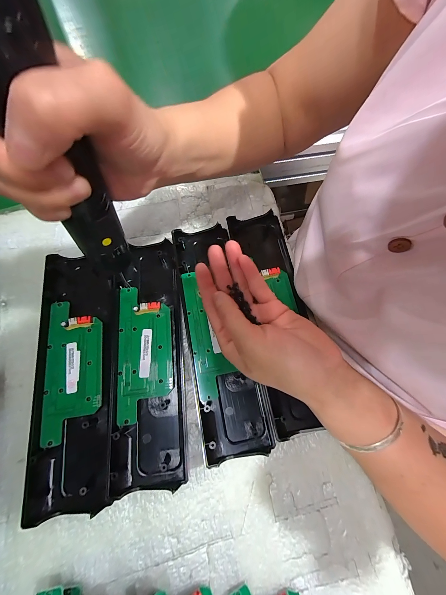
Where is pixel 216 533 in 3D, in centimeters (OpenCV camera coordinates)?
(-0.5, 21.1, 21.2)

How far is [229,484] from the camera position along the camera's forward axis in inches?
8.79

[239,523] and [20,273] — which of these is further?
[20,273]

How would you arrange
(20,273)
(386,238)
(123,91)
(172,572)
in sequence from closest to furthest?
1. (123,91)
2. (386,238)
3. (172,572)
4. (20,273)

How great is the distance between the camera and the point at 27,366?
24.7cm

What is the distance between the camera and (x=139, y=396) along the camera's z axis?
0.23m

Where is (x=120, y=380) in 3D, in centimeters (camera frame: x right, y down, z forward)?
(-10.3, 8.3, 23.8)

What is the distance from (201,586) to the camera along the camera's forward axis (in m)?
0.20

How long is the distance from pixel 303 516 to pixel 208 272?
24.0 centimetres

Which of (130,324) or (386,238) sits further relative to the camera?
(130,324)

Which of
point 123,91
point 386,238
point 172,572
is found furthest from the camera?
point 172,572

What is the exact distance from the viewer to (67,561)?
201 millimetres

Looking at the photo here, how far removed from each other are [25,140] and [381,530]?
1.238 feet

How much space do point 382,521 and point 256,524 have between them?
0.12 m

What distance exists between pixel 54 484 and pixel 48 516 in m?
0.02

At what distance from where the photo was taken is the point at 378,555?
0.21m

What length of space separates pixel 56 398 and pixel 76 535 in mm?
116

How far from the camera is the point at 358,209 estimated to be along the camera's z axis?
0.493 feet

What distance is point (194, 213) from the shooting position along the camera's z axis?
1.034 feet

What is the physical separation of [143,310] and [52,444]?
146 millimetres

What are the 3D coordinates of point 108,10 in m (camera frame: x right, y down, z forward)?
(-0.213, -0.534, 0.442)

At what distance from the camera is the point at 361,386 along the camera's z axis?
6.98 inches
